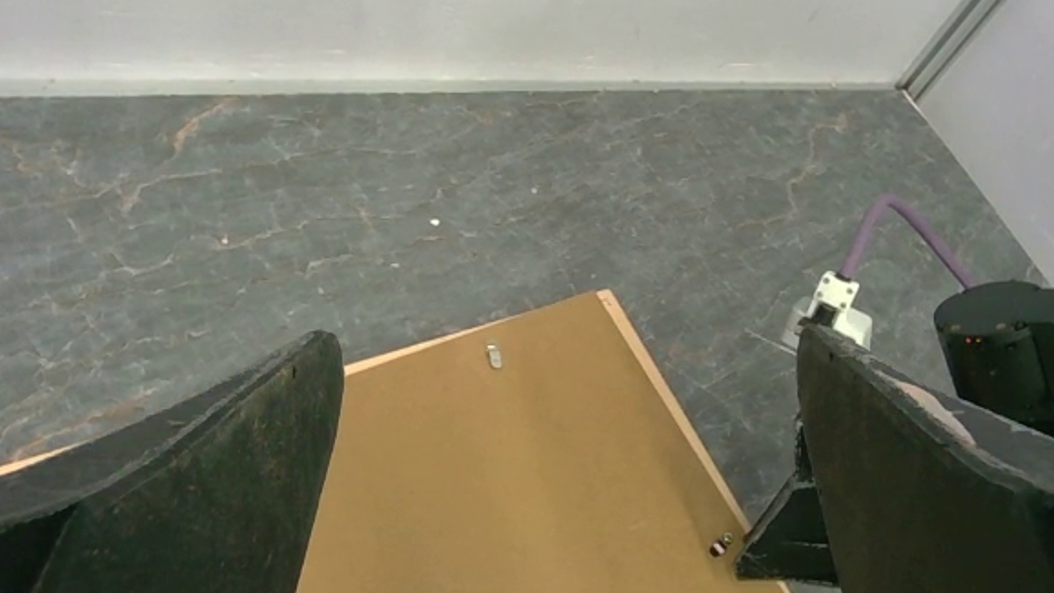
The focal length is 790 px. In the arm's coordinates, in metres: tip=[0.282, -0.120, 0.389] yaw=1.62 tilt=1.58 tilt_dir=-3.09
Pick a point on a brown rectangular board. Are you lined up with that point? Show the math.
Brown rectangular board: pixel (523, 512)
Going straight down, the gripper lands: below the image
Error right in the image ≈ 0.075 m
Error up in the image ≈ 0.114 m
Image right, in the arm's axes = (cos(yaw), sin(yaw)) = (cos(1.62), sin(1.62)) = (-0.049, 0.999)
Image up, in the arm's axes = (-sin(yaw), cos(yaw)) = (-0.999, -0.049)
Move = error right × image right + error up × image up = 0.075 × (-0.049, 0.999) + 0.114 × (-0.999, -0.049) = (-0.118, 0.069) m
New position = tip + move = (0.282, -0.120) + (-0.118, 0.069) = (0.164, -0.051) m
Length of the move = √((-0.118)² + 0.069²) = 0.137 m
Lined up (within 0.02 m)? 0.137 ≥ 0.02, so no
